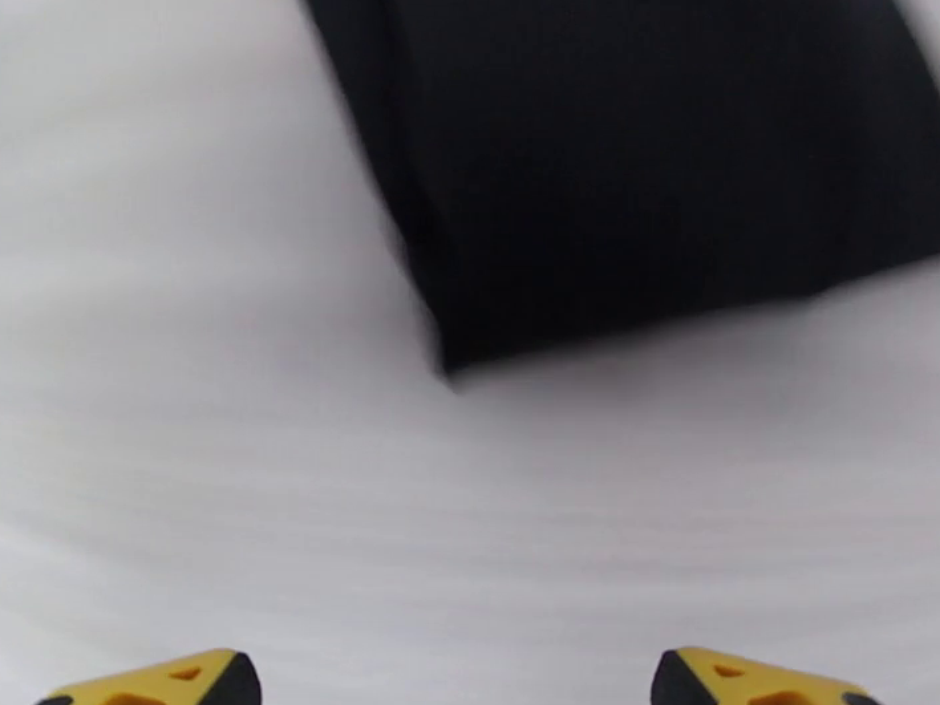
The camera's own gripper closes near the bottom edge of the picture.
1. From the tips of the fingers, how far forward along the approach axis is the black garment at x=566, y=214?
9.2 cm
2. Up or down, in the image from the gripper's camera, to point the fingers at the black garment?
up
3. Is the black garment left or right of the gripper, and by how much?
2.6 cm right
